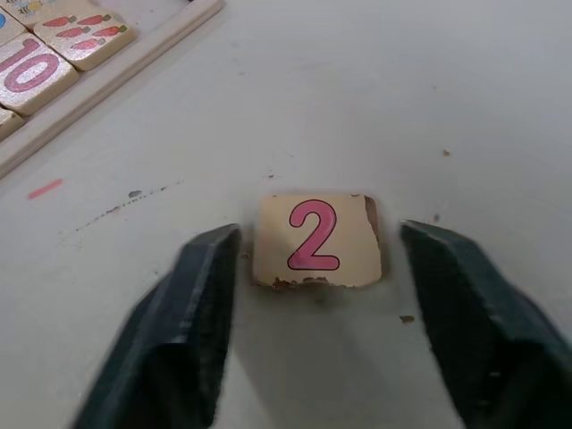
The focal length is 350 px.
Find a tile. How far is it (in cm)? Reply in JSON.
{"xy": [315, 239], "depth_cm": 9.7}
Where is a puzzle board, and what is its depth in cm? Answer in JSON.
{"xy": [162, 22], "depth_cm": 14.2}
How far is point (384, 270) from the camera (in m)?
0.095
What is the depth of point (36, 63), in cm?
13.3
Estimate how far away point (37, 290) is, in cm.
10.0
